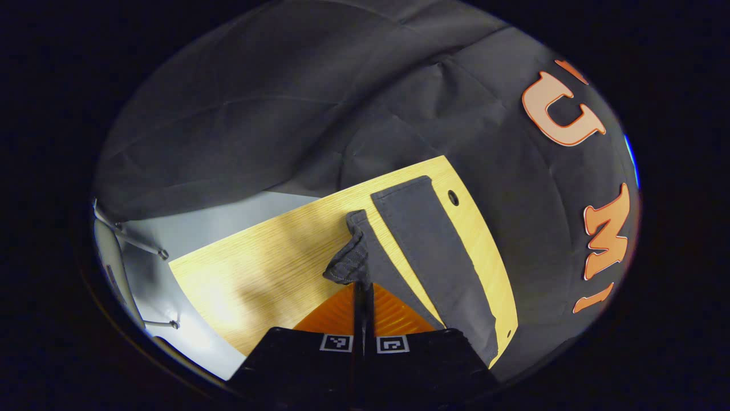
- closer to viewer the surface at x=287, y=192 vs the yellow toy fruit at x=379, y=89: not visible
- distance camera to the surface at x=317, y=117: 542mm
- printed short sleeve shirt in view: no
